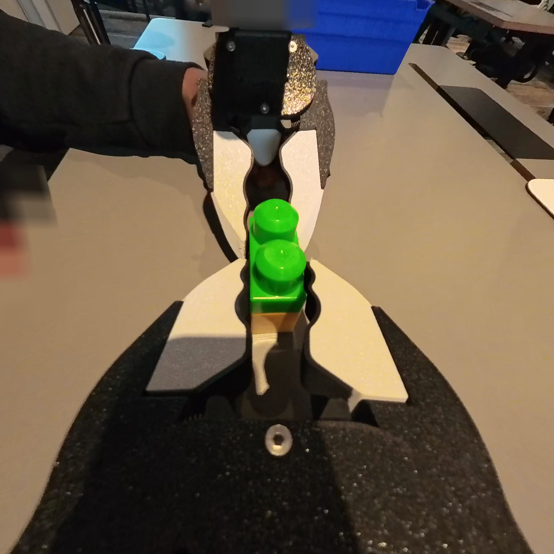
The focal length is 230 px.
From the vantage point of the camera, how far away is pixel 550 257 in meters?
0.24

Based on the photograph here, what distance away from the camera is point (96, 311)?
0.17 m

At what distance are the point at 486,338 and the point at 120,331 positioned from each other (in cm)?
28.3

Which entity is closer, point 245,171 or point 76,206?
point 245,171

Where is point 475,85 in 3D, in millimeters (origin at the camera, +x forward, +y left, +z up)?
(498, -425, 410)

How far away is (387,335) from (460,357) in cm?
15.1

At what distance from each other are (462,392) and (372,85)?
53.4 centimetres

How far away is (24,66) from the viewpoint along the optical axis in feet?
0.73

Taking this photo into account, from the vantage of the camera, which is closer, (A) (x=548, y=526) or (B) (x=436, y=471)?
(B) (x=436, y=471)

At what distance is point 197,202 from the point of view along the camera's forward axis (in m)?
0.24

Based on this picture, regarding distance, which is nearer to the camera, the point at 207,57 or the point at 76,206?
the point at 207,57

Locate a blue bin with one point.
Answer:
(359,39)

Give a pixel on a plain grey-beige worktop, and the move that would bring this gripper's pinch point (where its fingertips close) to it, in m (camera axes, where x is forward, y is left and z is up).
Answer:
[419, 239], offset (0.098, -0.149, 0.028)

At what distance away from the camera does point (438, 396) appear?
0.06 metres

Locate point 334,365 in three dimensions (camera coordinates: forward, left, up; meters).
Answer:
(0.068, -0.017, -0.026)

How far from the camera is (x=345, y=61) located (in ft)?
1.49

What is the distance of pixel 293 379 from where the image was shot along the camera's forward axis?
159 millimetres

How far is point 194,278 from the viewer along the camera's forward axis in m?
0.19

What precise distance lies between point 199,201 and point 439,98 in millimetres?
513
